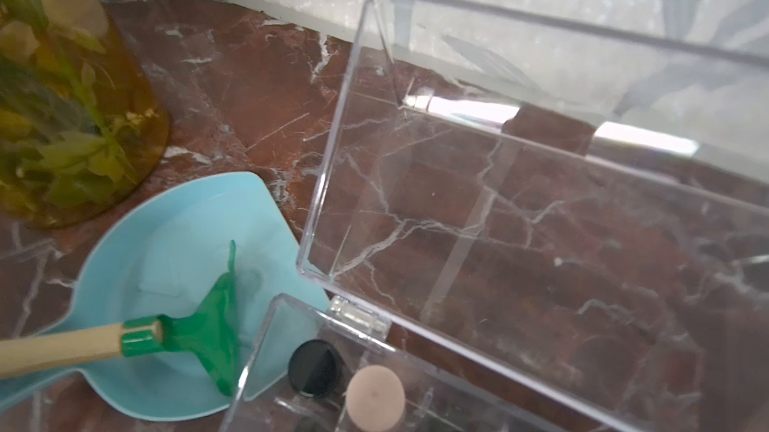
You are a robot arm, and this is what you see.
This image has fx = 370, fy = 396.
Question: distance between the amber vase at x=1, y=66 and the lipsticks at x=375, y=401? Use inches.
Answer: 11 in.

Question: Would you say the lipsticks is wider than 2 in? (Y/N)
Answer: N.

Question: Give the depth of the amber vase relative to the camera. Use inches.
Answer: 8 in.

